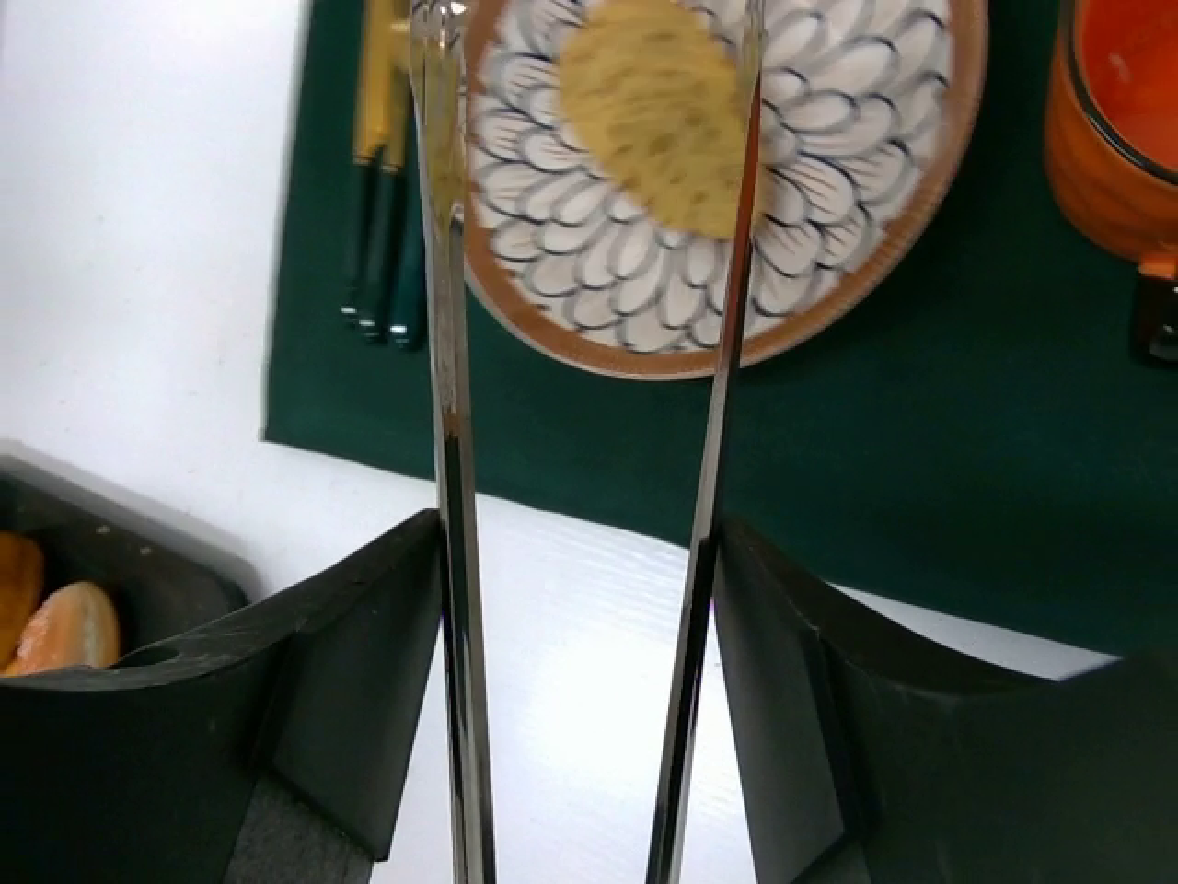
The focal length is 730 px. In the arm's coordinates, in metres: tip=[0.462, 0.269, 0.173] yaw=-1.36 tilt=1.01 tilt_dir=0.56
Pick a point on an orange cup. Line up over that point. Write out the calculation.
Orange cup: at (1114, 65)
Going straight down, the gripper lands at: (765, 504)
Gap right in the picture ≈ 0.111 m
Gap up in the picture ≈ 0.138 m
Picture right, in the arm's axes = (cos(yaw), sin(yaw)) = (cos(-1.36), sin(-1.36)) = (0.209, -0.978)
Picture up, in the arm's axes = (-sin(yaw), cos(yaw)) = (0.978, 0.209)
Move = gap right × picture right + gap up × picture up = 0.111 × (0.209, -0.978) + 0.138 × (0.978, 0.209) = (0.158, -0.080) m
Target = tip + move = (0.462, 0.269) + (0.158, -0.080) = (0.620, 0.189) m
Length of the move = √(0.158² + (-0.080)²) = 0.177 m
Already lined up (within 0.02 m)? 0.177 ≥ 0.02, so no
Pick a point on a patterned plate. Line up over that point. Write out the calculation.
Patterned plate: at (873, 81)
Going straight down, the gripper lands at: (765, 504)
Gap right in the picture ≈ 0.042 m
Gap up in the picture ≈ 0.145 m
Picture right, in the arm's axes = (cos(yaw), sin(yaw)) = (cos(-1.36), sin(-1.36)) = (0.209, -0.978)
Picture up, in the arm's axes = (-sin(yaw), cos(yaw)) = (0.978, 0.209)
Move = gap right × picture right + gap up × picture up = 0.042 × (0.209, -0.978) + 0.145 × (0.978, 0.209) = (0.151, -0.011) m
Target = tip + move = (0.462, 0.269) + (0.151, -0.011) = (0.613, 0.258) m
Length of the move = √(0.151² + (-0.011)²) = 0.151 m
Already lined up (within 0.02 m)? 0.151 ≥ 0.02, so no
